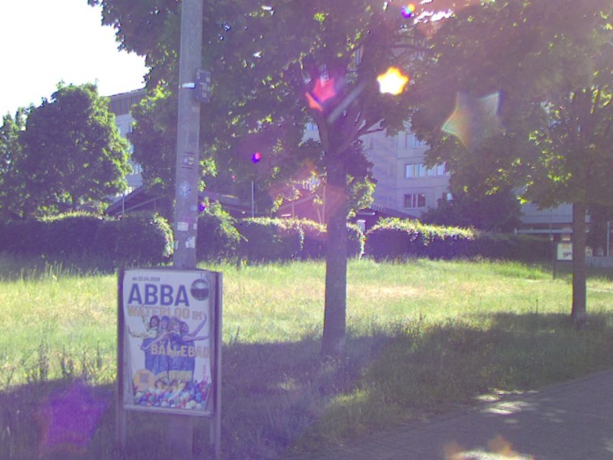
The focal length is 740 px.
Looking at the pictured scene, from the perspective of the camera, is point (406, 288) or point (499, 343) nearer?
point (499, 343)

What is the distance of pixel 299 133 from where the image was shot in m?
8.66

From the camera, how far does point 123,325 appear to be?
457 cm

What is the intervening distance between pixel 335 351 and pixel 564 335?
5.43 meters

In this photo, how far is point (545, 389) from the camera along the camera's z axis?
822 centimetres

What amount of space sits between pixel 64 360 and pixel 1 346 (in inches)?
134

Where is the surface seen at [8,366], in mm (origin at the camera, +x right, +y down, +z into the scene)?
(-3263, 1456, 7651)

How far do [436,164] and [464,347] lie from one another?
20.5 feet

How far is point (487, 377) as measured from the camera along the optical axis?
858cm

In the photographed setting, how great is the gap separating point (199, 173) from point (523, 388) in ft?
16.5

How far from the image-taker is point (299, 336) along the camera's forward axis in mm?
12363

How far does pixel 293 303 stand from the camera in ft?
60.2

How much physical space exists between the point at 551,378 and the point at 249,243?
2349cm

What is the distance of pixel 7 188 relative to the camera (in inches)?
1561

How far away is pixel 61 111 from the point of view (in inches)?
1365

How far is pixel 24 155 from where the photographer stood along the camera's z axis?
34.3m

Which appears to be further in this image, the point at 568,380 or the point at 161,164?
the point at 161,164

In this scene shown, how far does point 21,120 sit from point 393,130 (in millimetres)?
34548

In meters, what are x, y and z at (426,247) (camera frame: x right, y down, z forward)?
(6.34, 0.97, 43.12)

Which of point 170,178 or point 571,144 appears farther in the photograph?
point 170,178

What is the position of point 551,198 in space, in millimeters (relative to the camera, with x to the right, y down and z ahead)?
(4871, -608, 16647)

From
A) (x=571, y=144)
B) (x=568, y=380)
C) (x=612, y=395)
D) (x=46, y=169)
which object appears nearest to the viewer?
(x=612, y=395)

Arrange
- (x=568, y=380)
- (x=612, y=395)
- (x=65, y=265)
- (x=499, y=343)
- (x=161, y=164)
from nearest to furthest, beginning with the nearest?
(x=612, y=395) → (x=568, y=380) → (x=499, y=343) → (x=65, y=265) → (x=161, y=164)
